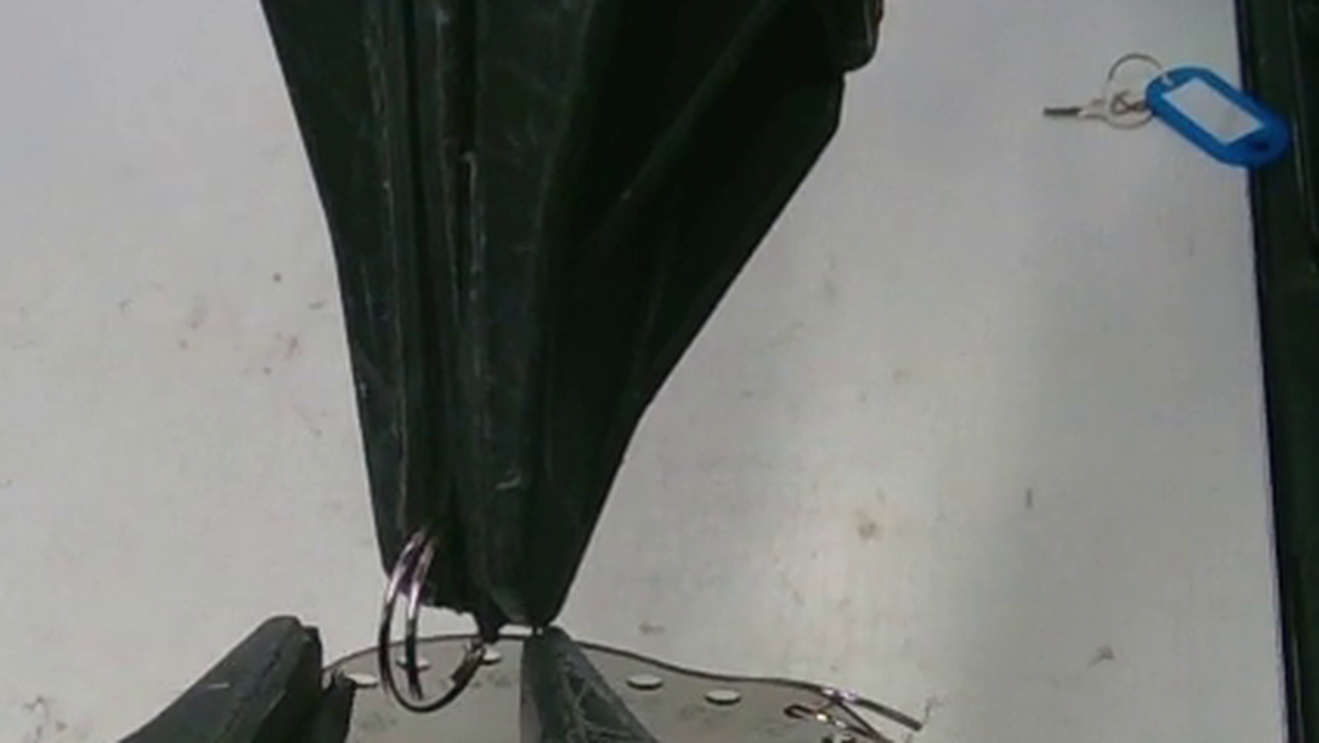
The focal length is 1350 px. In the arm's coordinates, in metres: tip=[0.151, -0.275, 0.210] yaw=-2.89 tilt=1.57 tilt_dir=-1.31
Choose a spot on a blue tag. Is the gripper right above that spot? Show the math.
Blue tag: at (1196, 100)
Where the gripper would land: (417, 648)
Offset right in the image ~ 0.172 m
Offset up in the image ~ 0.277 m
Image right, in the arm's axes = (cos(yaw), sin(yaw)) = (cos(-2.89), sin(-2.89)) = (-0.969, -0.249)
Image up, in the arm's axes = (-sin(yaw), cos(yaw)) = (0.249, -0.969)
Move = offset right * image right + offset up * image up = 0.172 * (-0.969, -0.249) + 0.277 * (0.249, -0.969) = (-0.098, -0.311) m
Goal = tip + move = (0.151, -0.275) + (-0.098, -0.311) = (0.053, -0.586) m
Distance to move = sqrt((-0.098)**2 + (-0.311)**2) = 0.326 m
Lined up (within 0.02 m)? 0.326 >= 0.02, so no
